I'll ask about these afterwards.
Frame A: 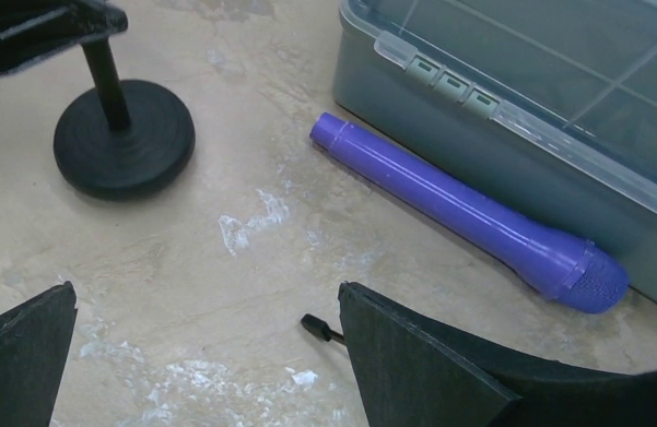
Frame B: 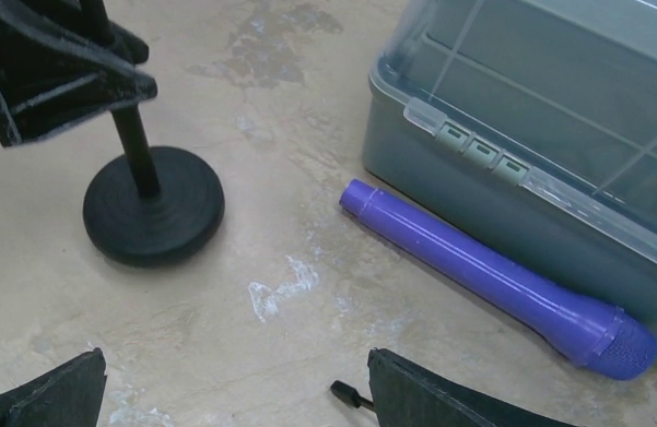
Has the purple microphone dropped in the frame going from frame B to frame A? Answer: no
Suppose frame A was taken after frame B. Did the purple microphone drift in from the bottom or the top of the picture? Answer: the bottom
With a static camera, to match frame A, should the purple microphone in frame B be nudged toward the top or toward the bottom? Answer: toward the top
